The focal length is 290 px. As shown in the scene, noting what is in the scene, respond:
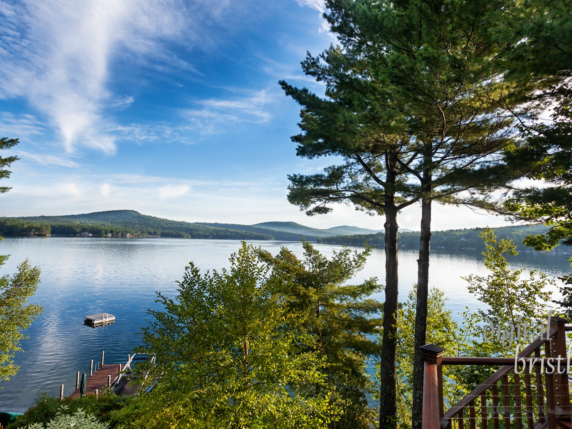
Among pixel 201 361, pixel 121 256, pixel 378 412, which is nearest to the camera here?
pixel 201 361

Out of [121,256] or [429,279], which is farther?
[121,256]

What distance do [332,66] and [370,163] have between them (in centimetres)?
339

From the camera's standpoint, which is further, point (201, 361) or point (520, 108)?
point (201, 361)

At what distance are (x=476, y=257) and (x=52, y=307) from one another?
79.3 metres

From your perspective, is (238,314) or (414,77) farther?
(238,314)

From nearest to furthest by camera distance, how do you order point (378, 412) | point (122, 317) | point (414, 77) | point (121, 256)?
point (414, 77) < point (378, 412) < point (122, 317) < point (121, 256)

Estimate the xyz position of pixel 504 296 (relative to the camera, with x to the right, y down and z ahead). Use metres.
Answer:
(7.83, 2.95, 10.31)

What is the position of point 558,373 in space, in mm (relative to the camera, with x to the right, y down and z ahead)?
(2730, 1595, 2879)

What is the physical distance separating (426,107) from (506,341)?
6865 mm

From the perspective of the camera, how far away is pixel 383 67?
5179mm

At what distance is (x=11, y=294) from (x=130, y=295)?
23.9 meters

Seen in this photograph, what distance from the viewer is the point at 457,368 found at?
9.27 meters

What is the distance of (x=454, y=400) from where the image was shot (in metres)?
8.80

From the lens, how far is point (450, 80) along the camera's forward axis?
4.65 meters

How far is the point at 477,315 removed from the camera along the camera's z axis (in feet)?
34.2

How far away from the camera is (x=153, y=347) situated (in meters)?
7.86

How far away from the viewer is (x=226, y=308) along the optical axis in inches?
323

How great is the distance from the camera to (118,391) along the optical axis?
1580cm

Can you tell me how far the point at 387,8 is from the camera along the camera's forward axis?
641 cm

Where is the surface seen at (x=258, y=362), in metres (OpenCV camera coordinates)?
(-0.71, 3.83, 7.48)

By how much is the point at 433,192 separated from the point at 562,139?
2657mm

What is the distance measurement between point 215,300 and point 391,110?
7.10 metres
